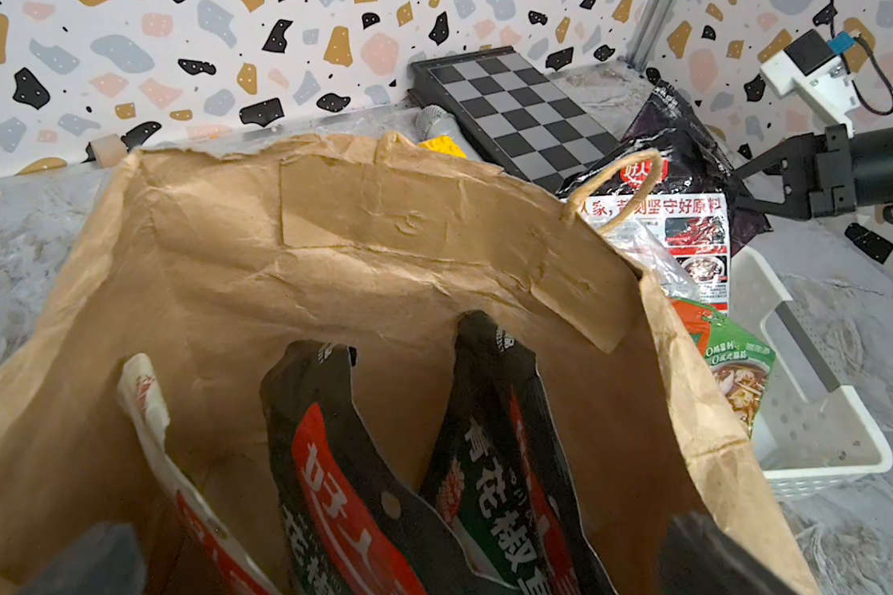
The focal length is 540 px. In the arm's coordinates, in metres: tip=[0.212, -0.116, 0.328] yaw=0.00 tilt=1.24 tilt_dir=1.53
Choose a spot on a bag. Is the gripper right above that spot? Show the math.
Bag: at (349, 240)
Going straight down, the gripper lands: below the image
Gap right in the image ≈ -0.015 m
Gap up in the image ≈ 0.130 m
Image right, in the arm's axes = (cos(yaw), sin(yaw)) = (cos(0.00), sin(0.00)) = (1.000, 0.000)
Image up, in the arm's axes = (-sin(yaw), cos(yaw)) = (0.000, 1.000)
Move = gap right × image right + gap up × image up = -0.015 × (1.000, 0.000) + 0.130 × (0.000, 1.000) = (-0.015, 0.130) m
Goal = tip + move = (0.212, -0.116) + (-0.015, 0.130) = (0.197, 0.014) m
Length of the move = √((-0.015)² + 0.130²) = 0.131 m
Lined up (within 0.02 m)? 0.131 ≥ 0.02, so no
